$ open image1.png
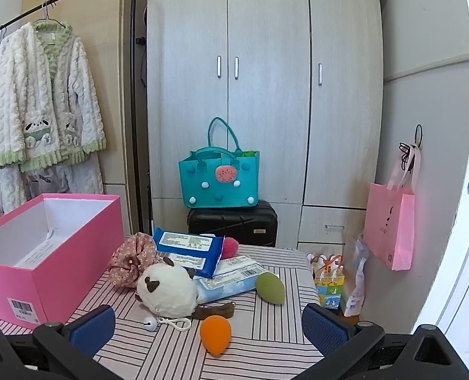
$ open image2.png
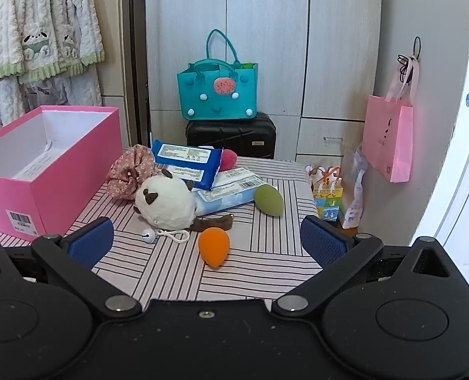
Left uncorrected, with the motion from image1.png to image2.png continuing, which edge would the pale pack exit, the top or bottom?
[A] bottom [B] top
[B] top
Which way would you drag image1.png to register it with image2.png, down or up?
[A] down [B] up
[B] up
